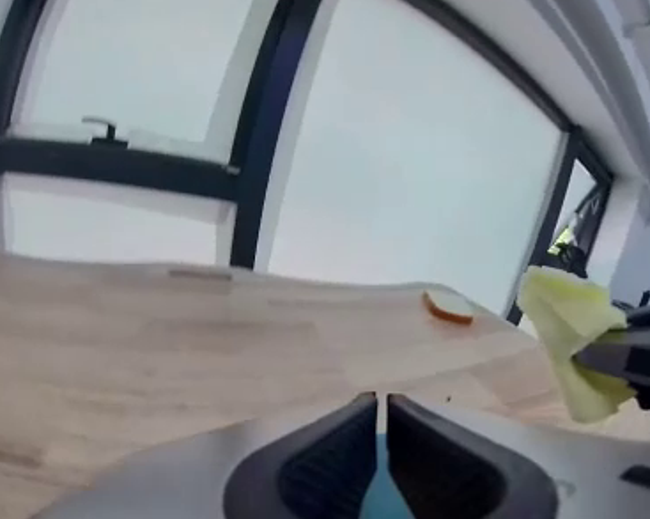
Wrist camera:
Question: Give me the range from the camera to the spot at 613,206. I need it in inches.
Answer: About 55.9 in

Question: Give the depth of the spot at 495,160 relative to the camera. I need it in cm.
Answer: About 111.6 cm

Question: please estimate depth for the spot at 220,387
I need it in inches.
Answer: About 10.2 in

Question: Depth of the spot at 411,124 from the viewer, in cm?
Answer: About 95.3 cm

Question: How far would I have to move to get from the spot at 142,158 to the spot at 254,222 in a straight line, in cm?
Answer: About 38.0 cm

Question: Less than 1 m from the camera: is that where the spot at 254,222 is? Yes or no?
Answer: Yes

